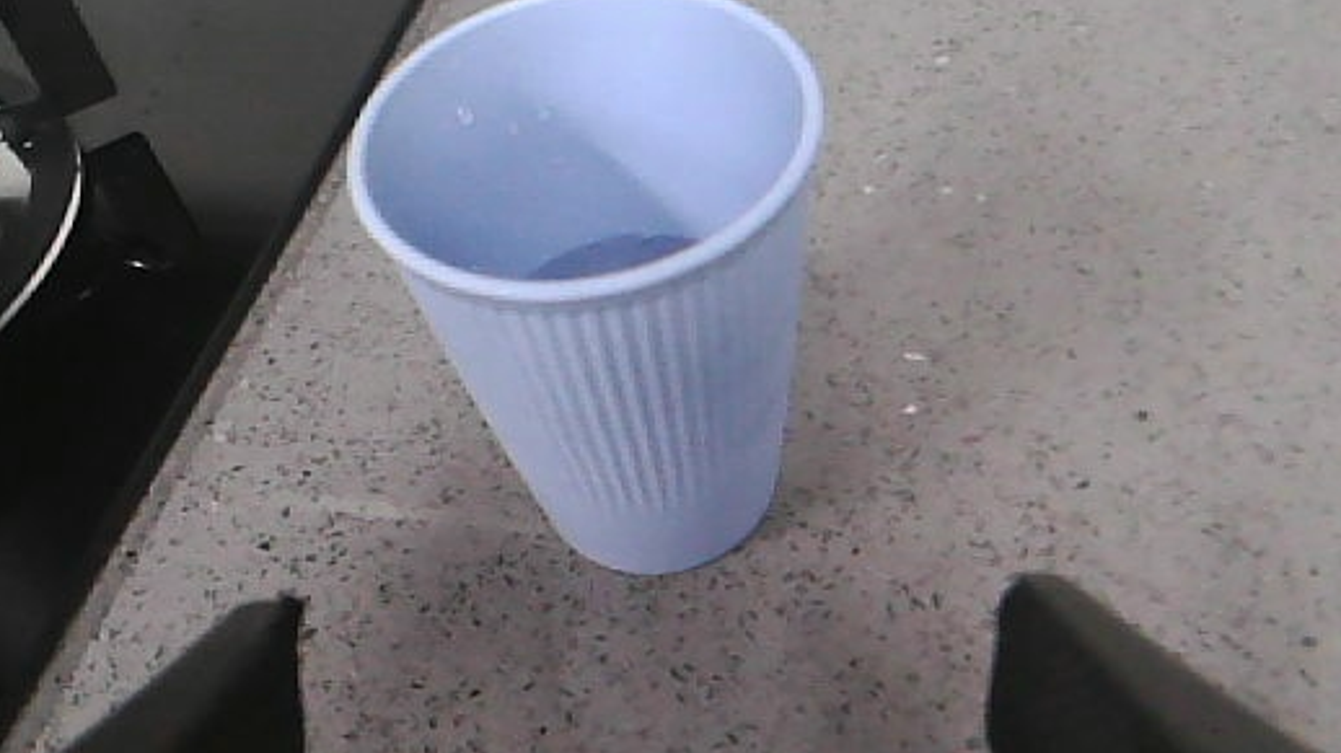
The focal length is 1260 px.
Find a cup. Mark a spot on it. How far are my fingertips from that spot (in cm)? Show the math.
Where the fingertips would meet: pixel (659, 679), depth ≈ 11.7 cm
Cup: pixel (581, 166), depth ≈ 25.5 cm
Forward = object depth - fingertip depth = 25.5 - 11.7 = 13.8 cm
Right of the fingertips ≈ -1.5 cm
Down from the fingertips ≈ -6.6 cm
Straight-line distance = √(forward² + right² + down²) = √(13.8² + (-1.5)² + (-6.6)²) = 15.4 cm
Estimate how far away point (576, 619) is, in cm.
27.5
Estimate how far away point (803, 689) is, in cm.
25.7
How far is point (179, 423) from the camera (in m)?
0.325
